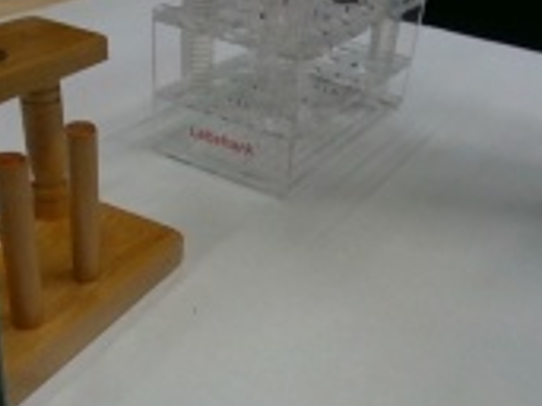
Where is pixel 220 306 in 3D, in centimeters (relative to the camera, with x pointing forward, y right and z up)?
(25.9, -1.9, -3.9)

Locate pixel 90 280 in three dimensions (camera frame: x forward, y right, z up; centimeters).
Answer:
(23.9, -6.3, -2.7)

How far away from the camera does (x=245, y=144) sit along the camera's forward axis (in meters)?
0.341

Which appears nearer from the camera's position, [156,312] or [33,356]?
[33,356]

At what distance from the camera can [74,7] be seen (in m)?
0.569

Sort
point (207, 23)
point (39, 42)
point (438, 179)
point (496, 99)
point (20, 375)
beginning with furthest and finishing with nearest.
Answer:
point (496, 99) > point (438, 179) > point (207, 23) > point (39, 42) > point (20, 375)

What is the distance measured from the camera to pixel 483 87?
498mm

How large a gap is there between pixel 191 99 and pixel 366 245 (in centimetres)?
11.5

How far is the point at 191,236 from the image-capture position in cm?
29.9

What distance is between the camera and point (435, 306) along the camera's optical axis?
27.1 centimetres

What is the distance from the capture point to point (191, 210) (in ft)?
1.043

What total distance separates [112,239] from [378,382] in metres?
0.113

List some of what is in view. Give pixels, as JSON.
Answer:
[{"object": "clear plastic rack", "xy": [286, 74]}]

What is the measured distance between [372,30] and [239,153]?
0.114 m

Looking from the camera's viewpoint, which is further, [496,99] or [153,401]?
[496,99]

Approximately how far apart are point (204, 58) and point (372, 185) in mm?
104

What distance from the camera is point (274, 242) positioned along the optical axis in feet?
0.983

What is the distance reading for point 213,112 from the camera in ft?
1.159
